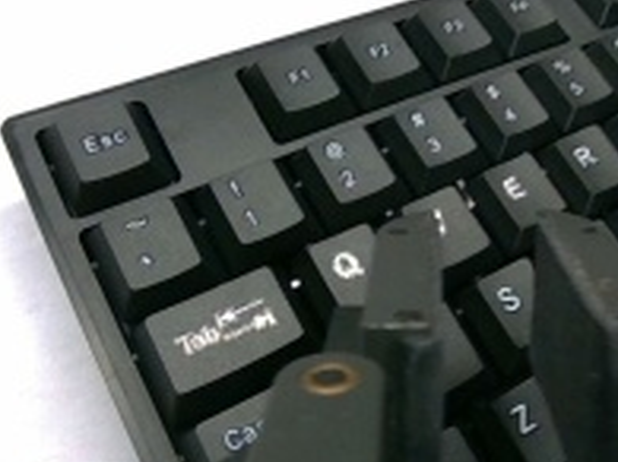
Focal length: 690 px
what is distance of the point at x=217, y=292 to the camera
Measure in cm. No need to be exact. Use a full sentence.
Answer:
Along the camera's viewing axis, the point at x=217, y=292 is 12cm out.
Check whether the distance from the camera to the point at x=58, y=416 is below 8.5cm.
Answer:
No
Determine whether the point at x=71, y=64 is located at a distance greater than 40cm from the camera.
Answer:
No
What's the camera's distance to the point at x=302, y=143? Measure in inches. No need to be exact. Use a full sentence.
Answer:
From the viewpoint of this photo, the point at x=302, y=143 is 5in away.
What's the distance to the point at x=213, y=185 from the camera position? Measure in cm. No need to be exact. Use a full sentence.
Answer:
The range from the camera to the point at x=213, y=185 is 13cm.
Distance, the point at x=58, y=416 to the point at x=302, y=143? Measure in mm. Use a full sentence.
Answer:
The direct distance between the point at x=58, y=416 and the point at x=302, y=143 works out to 64mm.
